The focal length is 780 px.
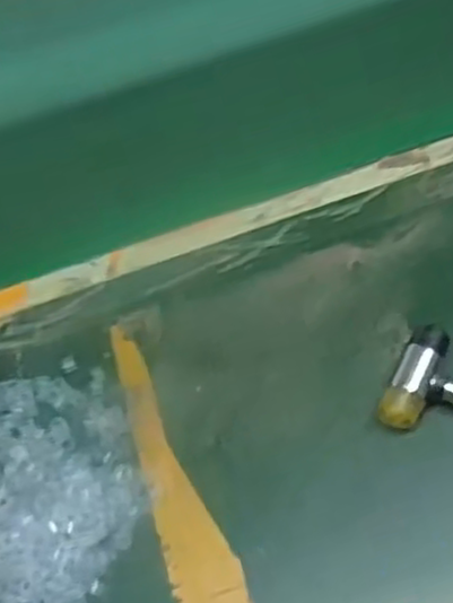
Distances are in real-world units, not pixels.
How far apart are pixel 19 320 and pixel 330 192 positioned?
0.22 meters

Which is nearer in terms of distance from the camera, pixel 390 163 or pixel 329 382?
pixel 329 382

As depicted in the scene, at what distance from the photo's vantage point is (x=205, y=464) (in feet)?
1.47

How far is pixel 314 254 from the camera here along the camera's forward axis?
0.50 meters

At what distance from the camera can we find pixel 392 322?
47.3 centimetres

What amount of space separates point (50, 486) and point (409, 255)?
25.7cm

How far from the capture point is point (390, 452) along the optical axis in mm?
437

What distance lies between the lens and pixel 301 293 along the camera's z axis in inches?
19.39

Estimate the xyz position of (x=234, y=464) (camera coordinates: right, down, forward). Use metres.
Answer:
(0.005, 0.094, 0.446)

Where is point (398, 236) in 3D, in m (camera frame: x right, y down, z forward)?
(0.110, -0.041, 0.501)

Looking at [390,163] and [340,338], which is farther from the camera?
[390,163]

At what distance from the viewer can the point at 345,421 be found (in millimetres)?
450

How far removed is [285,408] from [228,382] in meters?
0.04

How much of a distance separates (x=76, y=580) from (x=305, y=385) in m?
0.17

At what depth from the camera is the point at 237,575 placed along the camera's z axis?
16.15 inches

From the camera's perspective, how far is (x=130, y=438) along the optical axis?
465 mm

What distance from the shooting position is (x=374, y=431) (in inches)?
17.46

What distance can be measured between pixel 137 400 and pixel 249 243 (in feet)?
0.42

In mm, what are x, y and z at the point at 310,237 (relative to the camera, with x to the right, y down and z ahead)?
(55, -40, 510)
